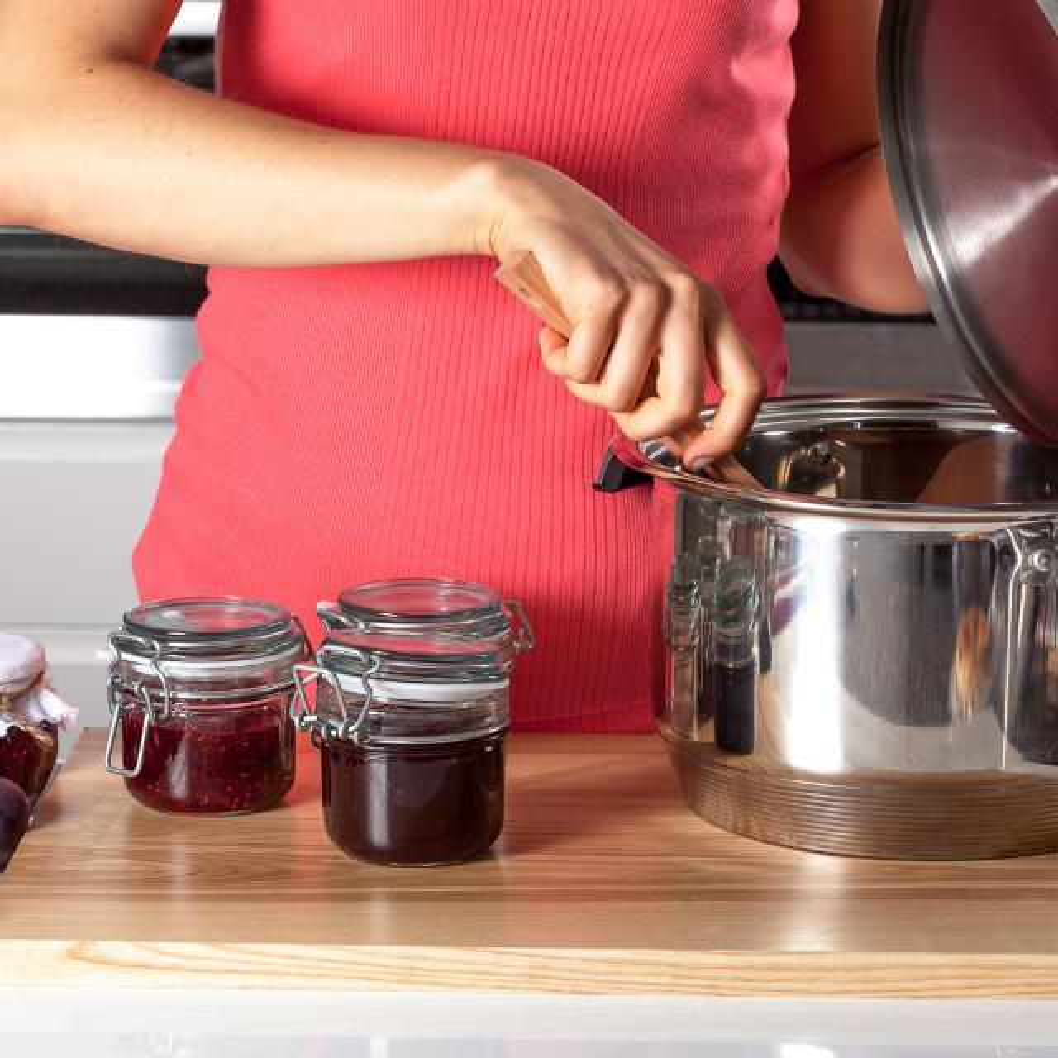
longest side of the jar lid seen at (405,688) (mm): 93
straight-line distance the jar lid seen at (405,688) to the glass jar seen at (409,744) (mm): 25
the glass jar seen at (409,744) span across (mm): 86
